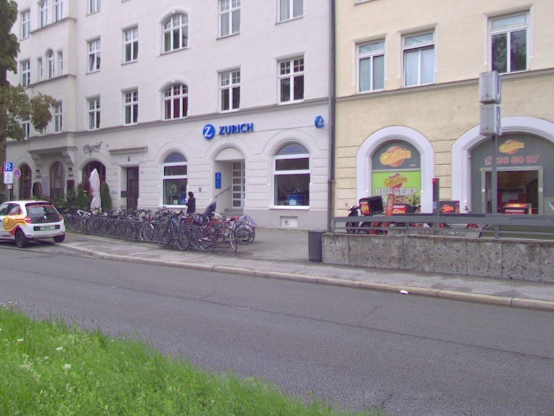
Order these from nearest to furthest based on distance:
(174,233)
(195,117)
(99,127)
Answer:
(174,233) → (195,117) → (99,127)

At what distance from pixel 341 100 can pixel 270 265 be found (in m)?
10.5

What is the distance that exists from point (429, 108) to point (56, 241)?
14046 mm

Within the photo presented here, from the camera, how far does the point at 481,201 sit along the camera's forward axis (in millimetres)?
18647

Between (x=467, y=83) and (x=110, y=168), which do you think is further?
(x=110, y=168)

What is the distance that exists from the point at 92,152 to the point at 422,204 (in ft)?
62.7

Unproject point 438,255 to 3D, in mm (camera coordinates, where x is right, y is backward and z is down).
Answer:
(3090, -10671, 884)

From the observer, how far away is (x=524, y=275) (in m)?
9.93

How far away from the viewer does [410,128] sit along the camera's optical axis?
19363 millimetres

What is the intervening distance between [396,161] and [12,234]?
46.1 ft

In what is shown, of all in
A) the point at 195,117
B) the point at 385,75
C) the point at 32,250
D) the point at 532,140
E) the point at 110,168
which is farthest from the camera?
the point at 110,168

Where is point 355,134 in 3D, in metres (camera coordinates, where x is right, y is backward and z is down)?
(2.96, -20.47, -2.79)

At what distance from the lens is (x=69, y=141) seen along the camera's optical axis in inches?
1173

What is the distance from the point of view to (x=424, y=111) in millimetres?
19122

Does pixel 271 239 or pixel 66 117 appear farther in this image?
pixel 66 117

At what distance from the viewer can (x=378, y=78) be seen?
20259 millimetres

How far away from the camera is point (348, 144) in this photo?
2065cm

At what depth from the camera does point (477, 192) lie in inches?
736

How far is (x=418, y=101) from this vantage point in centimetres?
1924

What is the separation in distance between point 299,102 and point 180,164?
7.17 m

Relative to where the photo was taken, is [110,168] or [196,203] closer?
[196,203]

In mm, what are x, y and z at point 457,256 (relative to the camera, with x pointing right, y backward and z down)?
(3379, -10475, 879)

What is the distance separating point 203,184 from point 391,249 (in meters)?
14.7
